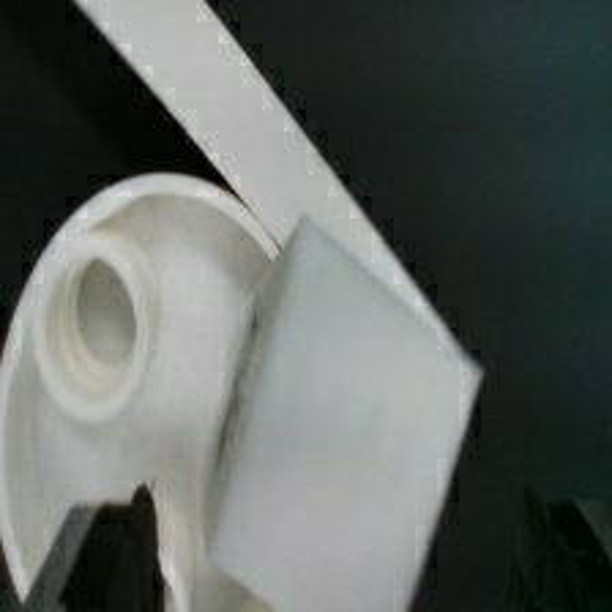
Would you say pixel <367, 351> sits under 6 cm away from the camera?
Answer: no
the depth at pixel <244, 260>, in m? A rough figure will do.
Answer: Estimated at 0.15 m.
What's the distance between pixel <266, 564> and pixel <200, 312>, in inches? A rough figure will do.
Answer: roughly 3 in
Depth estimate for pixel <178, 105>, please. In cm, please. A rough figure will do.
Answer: Depth: 13 cm.
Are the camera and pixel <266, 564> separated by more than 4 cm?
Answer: yes
